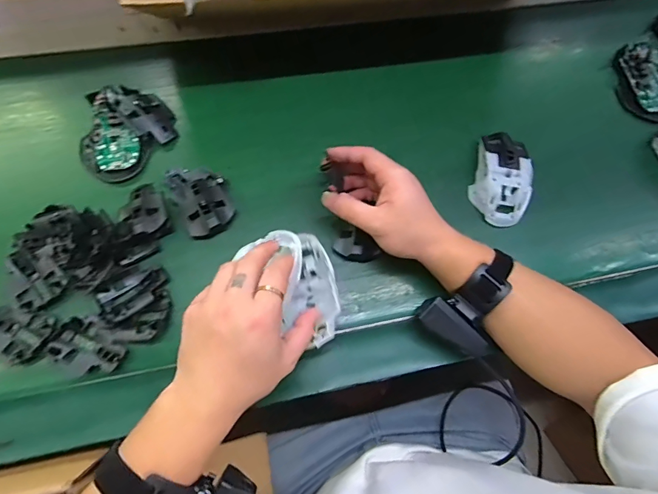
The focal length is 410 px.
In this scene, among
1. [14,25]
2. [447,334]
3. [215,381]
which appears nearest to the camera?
[215,381]

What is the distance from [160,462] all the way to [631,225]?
2.084 ft

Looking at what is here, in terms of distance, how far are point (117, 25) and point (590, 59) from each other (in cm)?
62.0

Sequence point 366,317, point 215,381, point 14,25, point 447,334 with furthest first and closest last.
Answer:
point 14,25, point 366,317, point 447,334, point 215,381

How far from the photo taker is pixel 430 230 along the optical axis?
38.2 cm

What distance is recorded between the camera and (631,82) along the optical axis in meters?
0.521

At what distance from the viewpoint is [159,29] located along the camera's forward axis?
53.4cm

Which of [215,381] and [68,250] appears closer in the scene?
[215,381]

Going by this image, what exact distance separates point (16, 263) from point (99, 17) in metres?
0.321

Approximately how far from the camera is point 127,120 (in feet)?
1.543

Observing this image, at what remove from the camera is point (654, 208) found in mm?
516

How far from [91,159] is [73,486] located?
319 mm

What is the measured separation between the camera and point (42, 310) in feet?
1.368

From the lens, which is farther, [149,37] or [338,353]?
[149,37]

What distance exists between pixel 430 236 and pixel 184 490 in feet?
0.913

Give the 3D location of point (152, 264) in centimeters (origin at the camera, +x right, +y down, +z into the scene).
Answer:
(-18.2, 1.9, 43.9)

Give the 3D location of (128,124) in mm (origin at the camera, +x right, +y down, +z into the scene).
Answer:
(-221, -136, 471)

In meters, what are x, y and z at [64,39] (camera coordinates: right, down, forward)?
(-0.325, -0.256, 0.527)

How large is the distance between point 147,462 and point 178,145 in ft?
1.109

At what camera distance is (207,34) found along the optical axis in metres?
0.529

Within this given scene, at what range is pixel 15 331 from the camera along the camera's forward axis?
1.356 feet

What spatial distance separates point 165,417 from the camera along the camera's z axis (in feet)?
0.985
